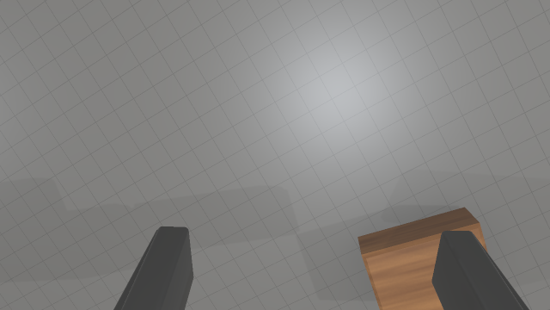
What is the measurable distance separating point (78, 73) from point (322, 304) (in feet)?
0.49

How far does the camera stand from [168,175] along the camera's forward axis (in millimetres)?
191

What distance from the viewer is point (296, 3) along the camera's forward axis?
16.9 centimetres

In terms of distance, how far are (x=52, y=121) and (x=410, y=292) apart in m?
0.17

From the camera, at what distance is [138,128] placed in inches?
7.37

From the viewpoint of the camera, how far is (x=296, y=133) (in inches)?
7.10

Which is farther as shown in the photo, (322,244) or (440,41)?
(322,244)

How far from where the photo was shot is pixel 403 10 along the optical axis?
0.17m

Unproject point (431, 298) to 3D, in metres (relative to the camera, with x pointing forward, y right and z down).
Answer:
(0.169, 0.062, 0.057)

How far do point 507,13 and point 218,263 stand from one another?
0.519 feet

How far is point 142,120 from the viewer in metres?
0.19

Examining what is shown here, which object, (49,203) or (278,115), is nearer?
(278,115)

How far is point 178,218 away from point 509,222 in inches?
5.64

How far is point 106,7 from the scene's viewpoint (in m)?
0.18

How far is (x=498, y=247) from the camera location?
7.17 inches

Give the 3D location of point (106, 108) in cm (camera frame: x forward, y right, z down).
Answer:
(18.7, -7.4, -2.0)
